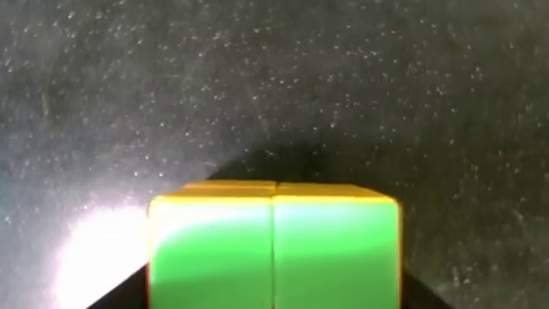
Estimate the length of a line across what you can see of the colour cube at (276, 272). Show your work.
True span ≈ 4.7 cm
Edges: (149, 272), (401, 272)
Span in the image = 401 - 149 = 252 px
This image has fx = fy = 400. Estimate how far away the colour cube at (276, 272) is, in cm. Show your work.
Distance = focal length * true span / span in the image = 400 * 4.7 / 252 = 7.5 cm
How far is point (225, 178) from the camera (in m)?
0.13
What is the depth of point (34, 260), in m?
0.13
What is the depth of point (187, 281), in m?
0.07
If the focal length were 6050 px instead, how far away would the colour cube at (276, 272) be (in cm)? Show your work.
Distance = focal length * true span / span in the image = 6050 * 4.7 / 252 = 112.8 cm
